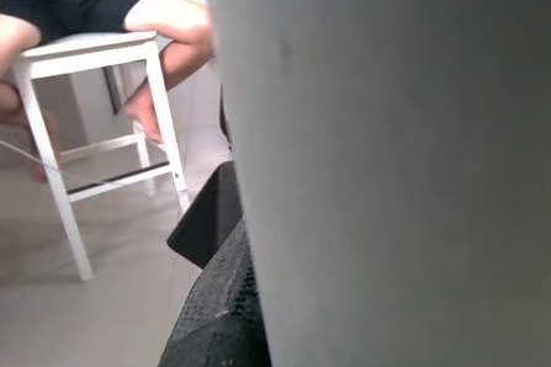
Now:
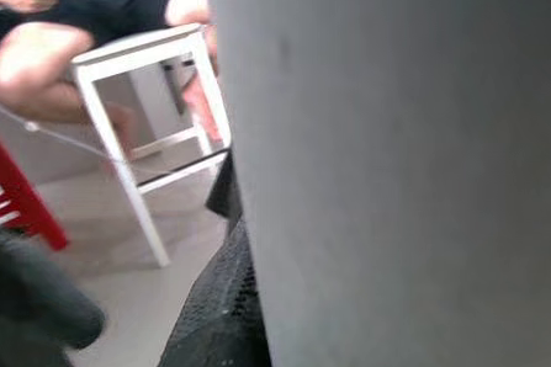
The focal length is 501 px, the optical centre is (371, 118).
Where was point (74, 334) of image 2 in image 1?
out of view
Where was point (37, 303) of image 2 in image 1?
out of view
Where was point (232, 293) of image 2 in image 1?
on the gripper
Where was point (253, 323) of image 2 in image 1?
on the gripper
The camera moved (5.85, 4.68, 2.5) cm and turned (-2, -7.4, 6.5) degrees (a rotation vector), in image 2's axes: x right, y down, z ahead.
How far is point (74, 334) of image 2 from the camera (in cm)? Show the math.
In image 1: out of view, so can't triangulate
Estimated depth ≈ 16.8 cm
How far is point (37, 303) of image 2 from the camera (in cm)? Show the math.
In image 1: out of view, so can't triangulate
Estimated depth ≈ 15.7 cm
